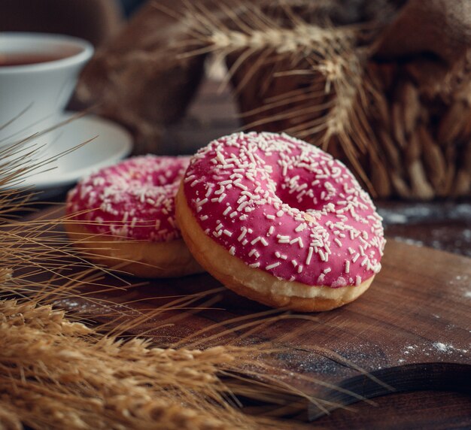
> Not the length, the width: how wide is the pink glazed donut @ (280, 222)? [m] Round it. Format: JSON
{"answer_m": 0.09}
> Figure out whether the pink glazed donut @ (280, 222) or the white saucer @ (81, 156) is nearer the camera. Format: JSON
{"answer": "pink glazed donut"}
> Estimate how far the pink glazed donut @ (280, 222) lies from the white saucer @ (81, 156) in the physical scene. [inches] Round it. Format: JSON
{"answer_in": 7}
